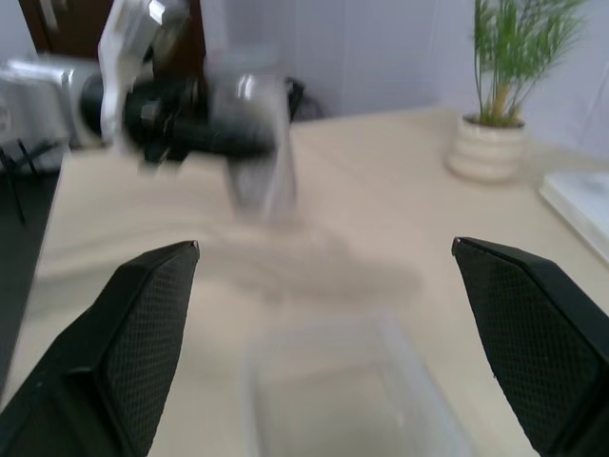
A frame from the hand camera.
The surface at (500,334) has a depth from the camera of 8.0 cm.
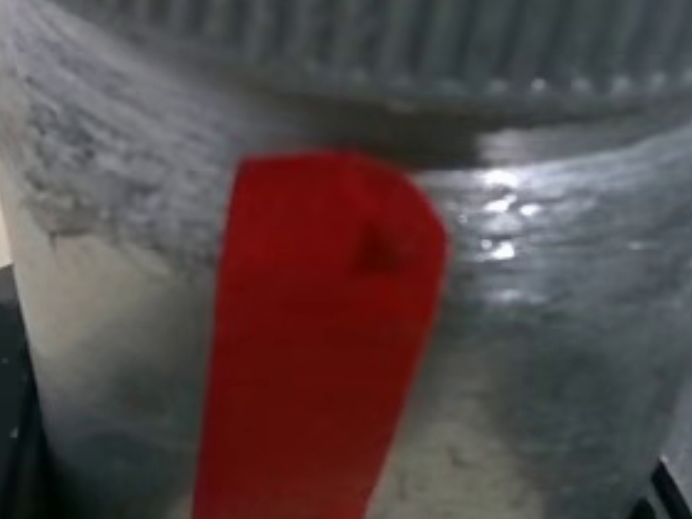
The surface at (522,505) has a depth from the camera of 6.0 cm.
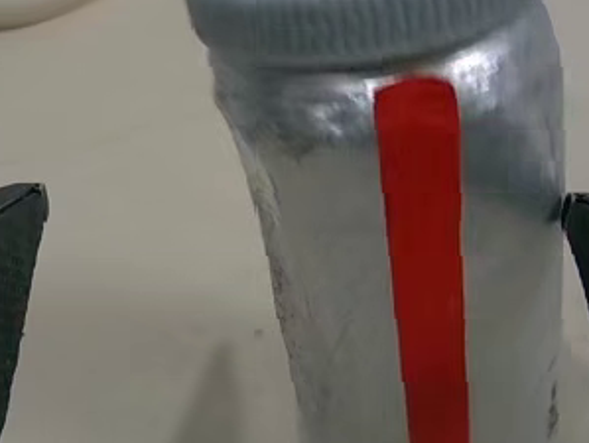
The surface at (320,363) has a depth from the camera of 11.9 cm.
